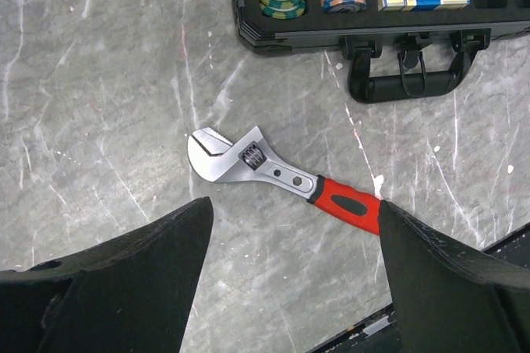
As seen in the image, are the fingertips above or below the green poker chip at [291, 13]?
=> below
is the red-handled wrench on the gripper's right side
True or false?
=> false
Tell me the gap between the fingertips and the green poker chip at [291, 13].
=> 7.5 inches
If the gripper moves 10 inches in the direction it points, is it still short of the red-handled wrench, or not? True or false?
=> false
